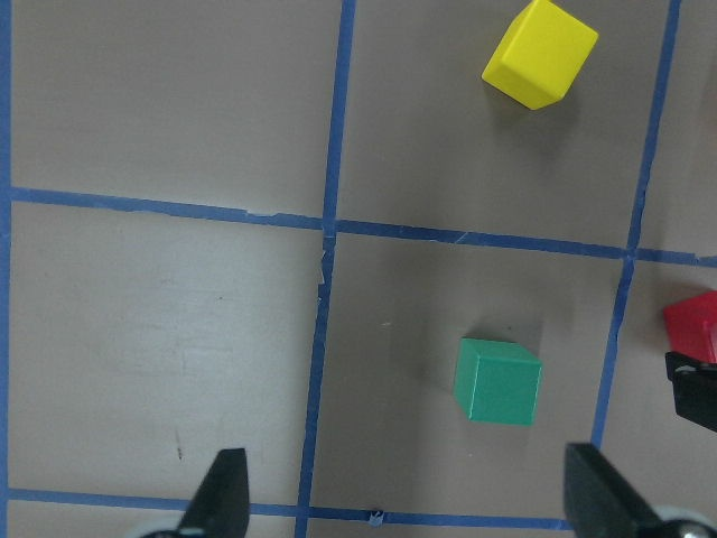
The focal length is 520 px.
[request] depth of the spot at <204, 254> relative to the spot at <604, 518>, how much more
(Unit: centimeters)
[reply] Roughly 27.2 centimetres farther from the camera.
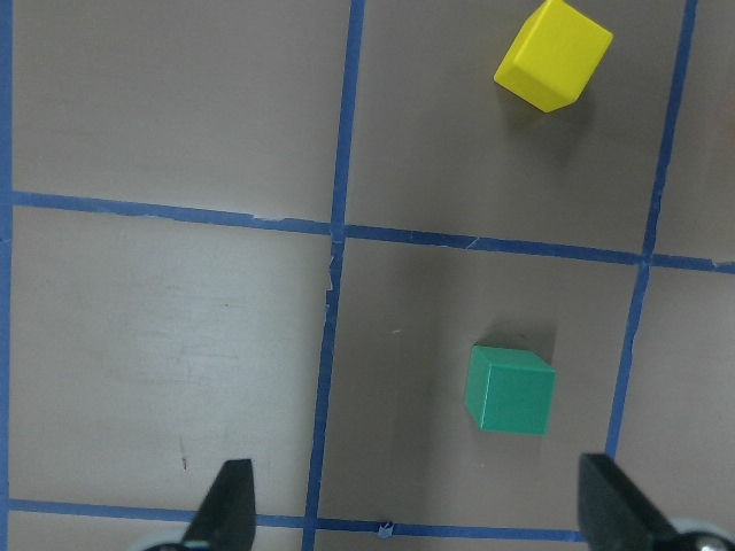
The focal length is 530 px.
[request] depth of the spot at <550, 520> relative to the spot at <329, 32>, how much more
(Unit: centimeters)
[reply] Roughly 6.9 centimetres farther from the camera.
